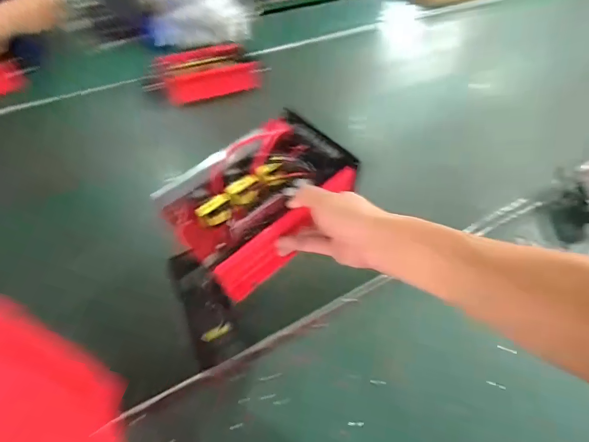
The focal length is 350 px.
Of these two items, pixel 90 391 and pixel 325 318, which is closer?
pixel 90 391

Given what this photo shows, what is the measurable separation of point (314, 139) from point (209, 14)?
71.0 cm

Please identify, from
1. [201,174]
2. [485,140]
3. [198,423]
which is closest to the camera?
[198,423]

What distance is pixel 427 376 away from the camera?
1.330 ft

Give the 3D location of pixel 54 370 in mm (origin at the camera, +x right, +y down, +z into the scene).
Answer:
(-192, 119, 280)

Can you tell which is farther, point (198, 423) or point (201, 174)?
point (201, 174)

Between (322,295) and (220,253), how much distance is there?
21.3 cm

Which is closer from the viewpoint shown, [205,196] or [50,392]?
[50,392]

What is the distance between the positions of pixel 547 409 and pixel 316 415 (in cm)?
25.5

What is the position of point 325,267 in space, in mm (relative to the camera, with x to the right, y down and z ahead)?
(48, 72, 544)

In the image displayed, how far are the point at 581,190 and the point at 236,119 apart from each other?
735 mm

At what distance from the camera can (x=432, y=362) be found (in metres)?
0.411

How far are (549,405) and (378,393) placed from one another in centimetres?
18.7

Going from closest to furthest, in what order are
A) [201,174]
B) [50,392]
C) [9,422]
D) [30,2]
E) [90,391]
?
[9,422]
[50,392]
[90,391]
[201,174]
[30,2]

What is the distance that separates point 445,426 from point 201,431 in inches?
10.30

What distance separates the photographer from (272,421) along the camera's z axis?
1.248ft

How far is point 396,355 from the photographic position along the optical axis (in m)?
0.420

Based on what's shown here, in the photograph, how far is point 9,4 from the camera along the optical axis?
2.855ft

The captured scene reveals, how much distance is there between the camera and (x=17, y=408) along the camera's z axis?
0.784ft

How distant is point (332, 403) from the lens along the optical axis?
395 millimetres

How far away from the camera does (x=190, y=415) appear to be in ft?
1.249

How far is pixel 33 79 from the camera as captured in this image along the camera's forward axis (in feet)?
2.893

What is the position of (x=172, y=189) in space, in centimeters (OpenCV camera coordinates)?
(-14.4, -3.7, 41.3)
